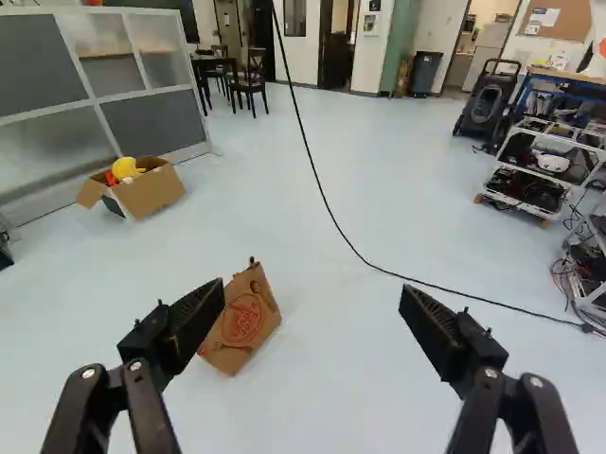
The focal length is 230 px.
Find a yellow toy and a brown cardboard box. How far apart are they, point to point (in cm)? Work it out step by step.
Yellow toy: at (125, 169), depth ≈ 157.9 cm
Brown cardboard box: at (249, 319), depth ≈ 96.3 cm
Offset across the image ≈ 132.0 cm
Depth offset = 157.9 − 96.3 = 61.6 cm
Total distance = √(offset across the image² + depth offset²) = √(132.0² + 61.6²) = 145.7 cm
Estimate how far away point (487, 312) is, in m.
1.17
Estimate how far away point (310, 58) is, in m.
6.56
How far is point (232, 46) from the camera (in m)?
7.30
